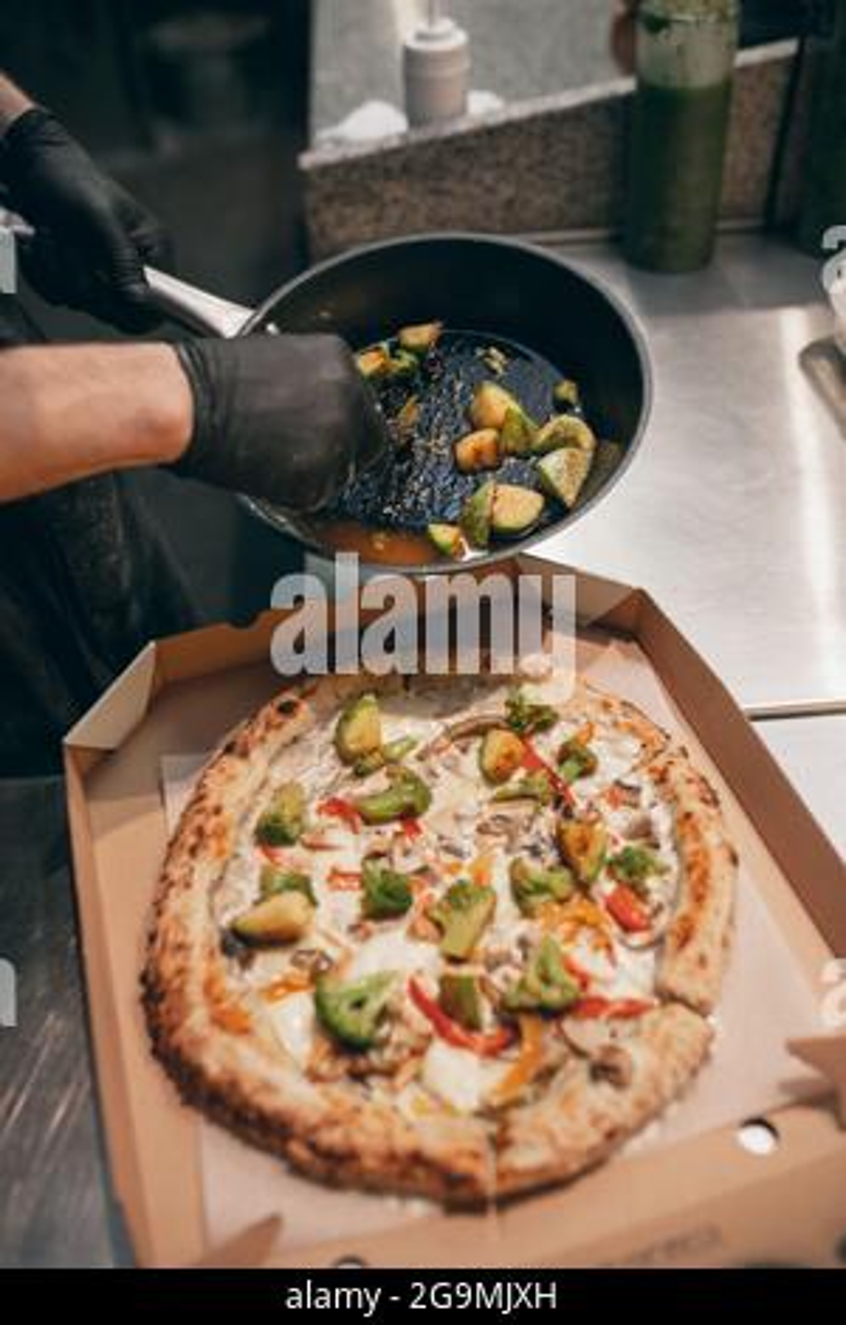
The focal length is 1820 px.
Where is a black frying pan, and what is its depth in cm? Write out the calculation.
Position in the image: (477, 308)
Edges: (162, 303), (647, 381)
Size in pixels = √((647 - 162)² + (381 - 303)²) = 491 px
Actual size ≈ 33.5 cm
Depth = focal length · actual size / size in pixels = 1820 · 33.5 / 491 = 124.2 cm
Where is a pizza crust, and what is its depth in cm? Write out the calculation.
Position in the image: (339, 1112)
Edges: (148, 976), (712, 1005)
Size in pixels = √((712 - 148)² + (1005 - 976)²) = 565 px
Actual size ≈ 30.1 cm
Depth = focal length · actual size / size in pixels = 1820 · 30.1 / 565 = 97.0 cm
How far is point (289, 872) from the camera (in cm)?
105.5
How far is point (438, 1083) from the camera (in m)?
0.98
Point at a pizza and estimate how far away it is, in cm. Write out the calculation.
Position in the image: (441, 931)
Edges: (148, 993), (734, 869)
Size in pixels = √((734 - 148)² + (993 - 869)²) = 599 px
Actual size ≈ 34.0 cm
Depth = focal length · actual size / size in pixels = 1820 · 34.0 / 599 = 103.3 cm
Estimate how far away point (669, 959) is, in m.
1.00
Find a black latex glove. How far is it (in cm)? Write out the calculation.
Position in the image: (280, 418)
Edges: (193, 390), (384, 449)
Size in pixels = √((384 - 193)² + (449 - 390)²) = 200 px
Actual size ≈ 11.6 cm
Depth = focal length · actual size / size in pixels = 1820 · 11.6 / 200 = 105.6 cm
